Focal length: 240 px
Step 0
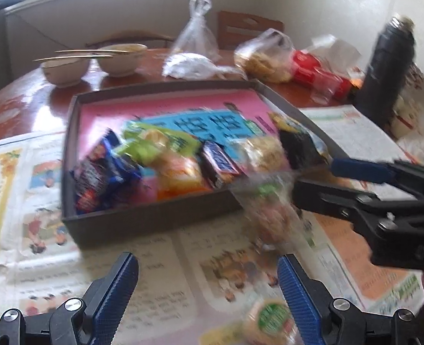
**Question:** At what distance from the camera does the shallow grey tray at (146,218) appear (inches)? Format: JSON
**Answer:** {"value_in": 6.6}

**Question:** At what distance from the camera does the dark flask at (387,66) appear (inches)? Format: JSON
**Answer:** {"value_in": 15.0}

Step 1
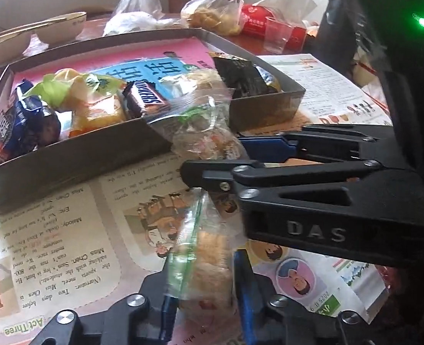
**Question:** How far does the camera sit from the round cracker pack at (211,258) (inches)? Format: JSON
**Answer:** {"value_in": 3.6}

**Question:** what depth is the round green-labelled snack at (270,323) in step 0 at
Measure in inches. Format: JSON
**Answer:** {"value_in": 4.8}

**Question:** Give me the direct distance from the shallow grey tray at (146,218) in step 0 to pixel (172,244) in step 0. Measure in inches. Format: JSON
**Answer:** {"value_in": 1.3}

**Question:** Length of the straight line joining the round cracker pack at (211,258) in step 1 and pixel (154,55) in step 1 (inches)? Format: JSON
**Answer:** {"value_in": 12.0}

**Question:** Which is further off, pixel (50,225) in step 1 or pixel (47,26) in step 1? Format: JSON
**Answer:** {"value": "pixel (47,26) in step 1"}

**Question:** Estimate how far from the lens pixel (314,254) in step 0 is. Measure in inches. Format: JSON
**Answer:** {"value_in": 7.6}

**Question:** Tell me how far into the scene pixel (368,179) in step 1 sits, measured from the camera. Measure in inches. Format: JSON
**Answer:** {"value_in": 3.0}

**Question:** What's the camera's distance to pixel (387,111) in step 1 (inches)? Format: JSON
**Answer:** {"value_in": 14.5}

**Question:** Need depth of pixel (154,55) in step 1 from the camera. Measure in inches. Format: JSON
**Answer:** {"value_in": 11.9}

